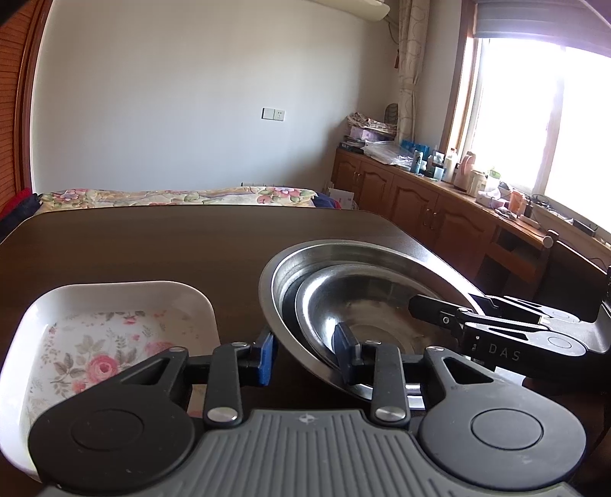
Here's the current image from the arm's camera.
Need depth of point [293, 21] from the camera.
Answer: Roughly 1.54 m.
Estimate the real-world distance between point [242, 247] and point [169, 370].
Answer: Roughly 0.27 m.
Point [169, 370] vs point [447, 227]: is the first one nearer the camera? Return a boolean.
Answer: True
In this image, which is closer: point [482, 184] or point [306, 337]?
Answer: Point [306, 337].
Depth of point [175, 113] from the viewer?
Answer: Roughly 1.62 m.
